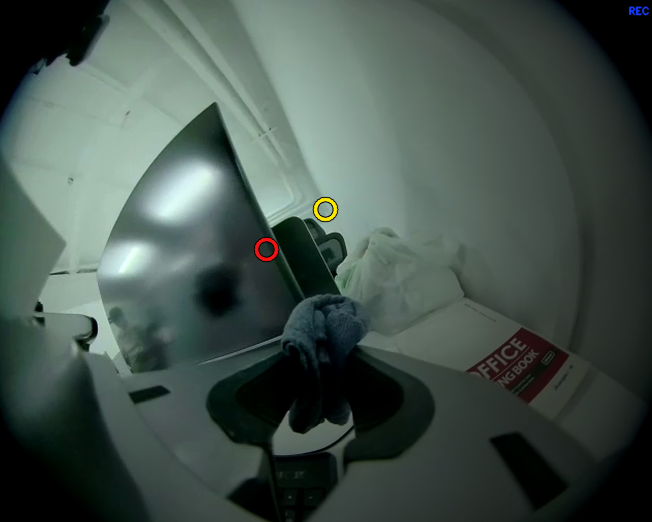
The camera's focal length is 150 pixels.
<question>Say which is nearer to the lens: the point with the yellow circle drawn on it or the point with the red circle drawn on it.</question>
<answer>the point with the red circle drawn on it</answer>
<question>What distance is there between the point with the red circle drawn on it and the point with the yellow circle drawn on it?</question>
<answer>approximately 3.16 m</answer>
